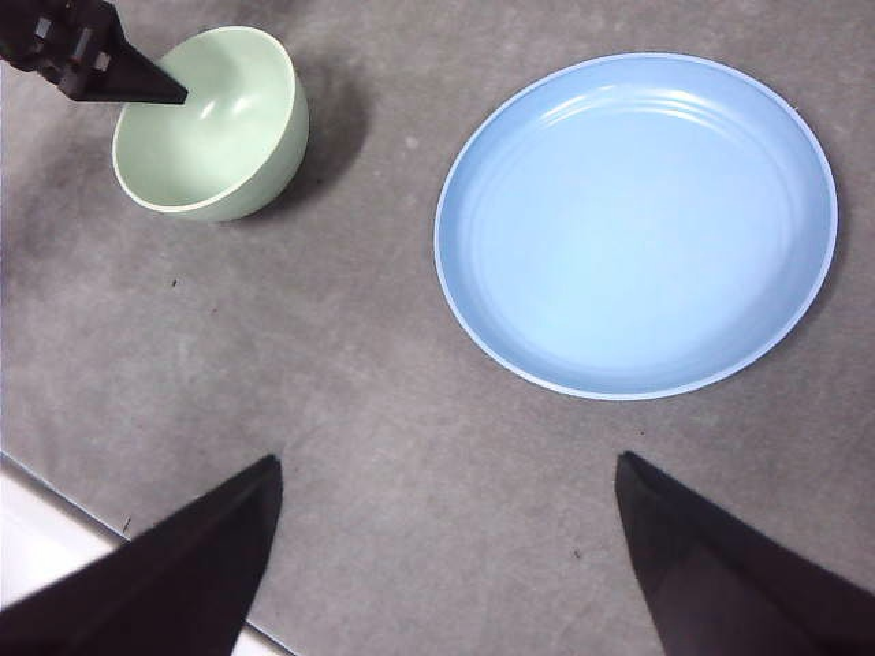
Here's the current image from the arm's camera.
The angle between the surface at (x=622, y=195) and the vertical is 89 deg.
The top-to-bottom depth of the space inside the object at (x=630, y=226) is 2.1 centimeters.
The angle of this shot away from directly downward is 26 deg.
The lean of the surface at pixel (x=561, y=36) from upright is 90 deg.
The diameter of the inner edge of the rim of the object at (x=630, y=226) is 18.4 centimeters.
